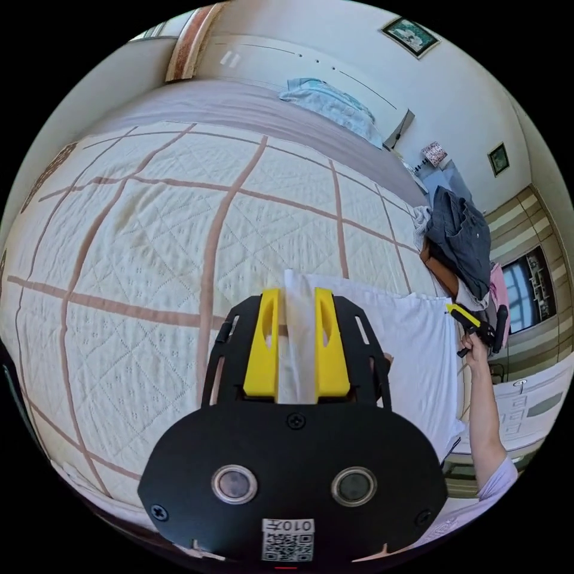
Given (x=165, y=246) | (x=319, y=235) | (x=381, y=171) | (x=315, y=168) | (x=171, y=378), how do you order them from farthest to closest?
(x=381, y=171)
(x=315, y=168)
(x=319, y=235)
(x=165, y=246)
(x=171, y=378)

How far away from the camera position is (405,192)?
626 millimetres

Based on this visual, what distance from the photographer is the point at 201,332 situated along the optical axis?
15.1cm

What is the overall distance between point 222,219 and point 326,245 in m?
0.159

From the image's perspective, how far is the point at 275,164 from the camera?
0.945ft

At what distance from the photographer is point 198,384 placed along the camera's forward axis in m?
0.133

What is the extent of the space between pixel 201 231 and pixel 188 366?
156 mm

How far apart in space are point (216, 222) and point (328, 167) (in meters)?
0.365

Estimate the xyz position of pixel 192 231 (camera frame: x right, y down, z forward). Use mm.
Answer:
(-120, -77, 179)

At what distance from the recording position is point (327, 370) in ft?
0.225

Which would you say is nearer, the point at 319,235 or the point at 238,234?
the point at 238,234

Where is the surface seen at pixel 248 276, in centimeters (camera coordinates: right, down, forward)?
(-4.7, -2.0, 18.9)

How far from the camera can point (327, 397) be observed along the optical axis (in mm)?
60

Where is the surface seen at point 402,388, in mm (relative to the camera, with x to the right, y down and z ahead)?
(198, 166, 226)

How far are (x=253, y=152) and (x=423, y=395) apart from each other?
62.5 centimetres

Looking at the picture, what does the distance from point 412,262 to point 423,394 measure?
1.085ft

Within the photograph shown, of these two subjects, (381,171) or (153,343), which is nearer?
(153,343)

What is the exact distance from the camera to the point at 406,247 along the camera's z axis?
1.285 feet

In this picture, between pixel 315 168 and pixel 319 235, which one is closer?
pixel 319 235

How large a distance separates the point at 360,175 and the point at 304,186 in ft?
1.019

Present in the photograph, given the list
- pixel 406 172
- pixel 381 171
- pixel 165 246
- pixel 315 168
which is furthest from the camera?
pixel 406 172

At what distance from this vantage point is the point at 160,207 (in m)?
0.170

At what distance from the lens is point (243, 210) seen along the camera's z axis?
8.56 inches
